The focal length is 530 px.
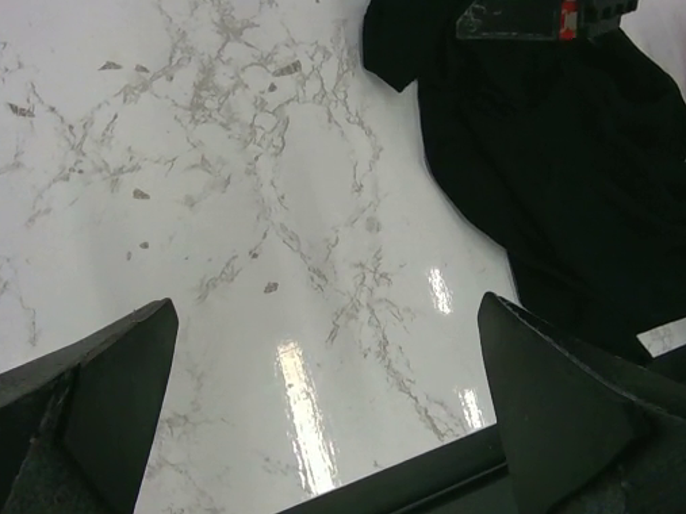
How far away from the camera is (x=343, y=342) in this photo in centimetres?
37.2

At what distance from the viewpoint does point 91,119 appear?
335 mm

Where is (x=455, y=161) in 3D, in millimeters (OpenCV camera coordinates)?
(92, -78, 434)

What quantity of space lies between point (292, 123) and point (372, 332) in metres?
0.164

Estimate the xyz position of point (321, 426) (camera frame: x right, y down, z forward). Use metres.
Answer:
(-0.015, 0.113, 0.355)

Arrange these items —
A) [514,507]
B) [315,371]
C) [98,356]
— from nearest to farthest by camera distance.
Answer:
[98,356]
[315,371]
[514,507]

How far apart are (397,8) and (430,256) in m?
0.206

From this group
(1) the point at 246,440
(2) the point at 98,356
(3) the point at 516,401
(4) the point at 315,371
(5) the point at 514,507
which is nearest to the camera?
(2) the point at 98,356

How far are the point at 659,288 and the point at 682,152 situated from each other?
16.7cm

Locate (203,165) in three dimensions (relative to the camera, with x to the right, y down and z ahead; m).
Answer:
(-0.095, -0.062, 0.358)

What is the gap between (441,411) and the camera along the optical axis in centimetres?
39.1

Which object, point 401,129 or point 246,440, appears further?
point 401,129

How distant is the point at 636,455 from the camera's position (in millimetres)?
75

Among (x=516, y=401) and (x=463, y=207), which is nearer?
(x=516, y=401)

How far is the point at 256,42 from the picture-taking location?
392 millimetres

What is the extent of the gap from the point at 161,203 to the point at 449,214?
0.221m

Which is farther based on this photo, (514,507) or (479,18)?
(514,507)

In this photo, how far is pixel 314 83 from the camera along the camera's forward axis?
40.4 cm

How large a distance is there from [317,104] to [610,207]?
10.28 inches

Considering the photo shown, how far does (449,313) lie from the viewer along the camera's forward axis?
410 mm

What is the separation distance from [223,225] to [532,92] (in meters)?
0.294

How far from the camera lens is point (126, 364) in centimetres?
11.2

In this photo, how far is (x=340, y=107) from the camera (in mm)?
409
